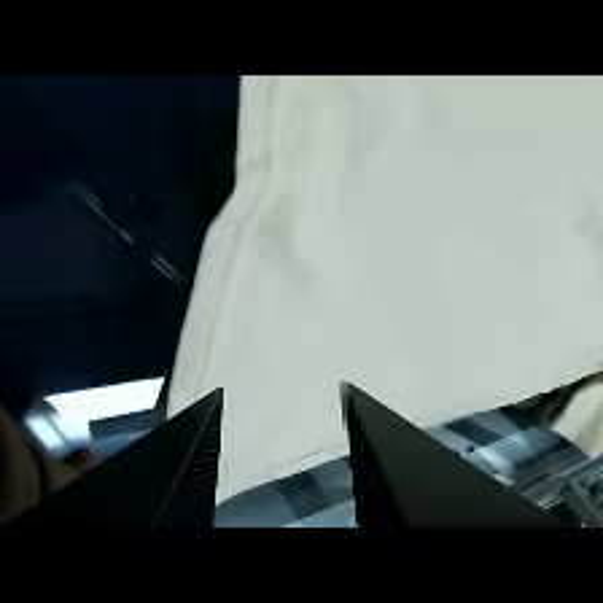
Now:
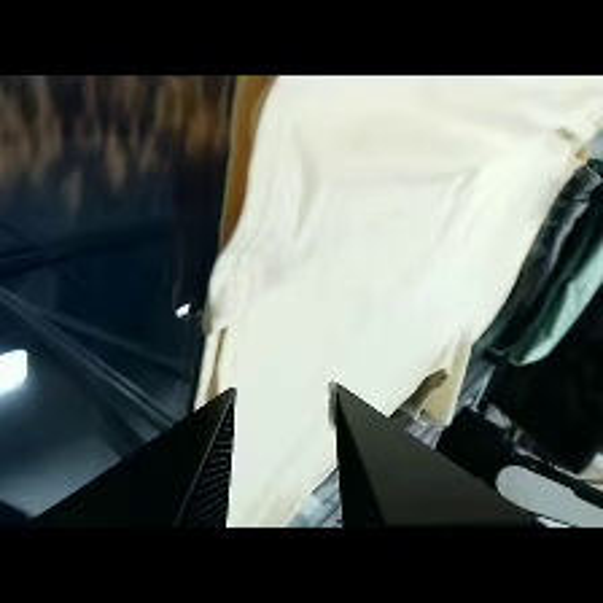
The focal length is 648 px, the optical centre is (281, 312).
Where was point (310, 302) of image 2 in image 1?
[456, 177]
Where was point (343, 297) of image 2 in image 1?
[501, 193]
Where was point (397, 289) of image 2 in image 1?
[575, 221]
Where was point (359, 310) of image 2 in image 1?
[522, 227]
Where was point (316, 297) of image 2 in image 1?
[464, 172]
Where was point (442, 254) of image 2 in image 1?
out of view
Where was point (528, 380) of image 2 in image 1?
out of view
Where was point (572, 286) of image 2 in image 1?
out of view
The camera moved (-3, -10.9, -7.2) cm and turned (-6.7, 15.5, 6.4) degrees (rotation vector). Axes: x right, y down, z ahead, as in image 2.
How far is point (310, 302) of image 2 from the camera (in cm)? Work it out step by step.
Same point in image 1: (456, 177)
Lens distortion: small
With the camera's turn undone = (456, 177) rotated by (6.7, -15.5, -6.4) degrees = (259, 92)
Parallax in y = 92 - 302 = -210 px
Pixels from centre = 92 - 312 = -220 px
Depth = (focal length · move down - pixels from centre · move ahead) / parallax = (648 · (-10.9) - (-220) · (-7.2)) / (-210) = (-7063.2 - 1584) / (-210) = -8647.2 / (-210) = 41.2 cm
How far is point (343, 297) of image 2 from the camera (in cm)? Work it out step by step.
Same point in image 1: (501, 193)
Lens distortion: small
With the camera's turn undone = (501, 193) rotated by (6.7, -15.5, -6.4) degrees = (303, 106)
Parallax in y = 106 - 297 = -191 px
Pixels from centre = 106 - 312 = -206 px
Depth = (focal length · move down - pixels from centre · move ahead) / parallax = (648 · (-10.9) - (-206) · (-7.2)) / (-191) = (-7063.2 - 1483.2) / (-191) = -8546.4 / (-191) = 44.7 cm
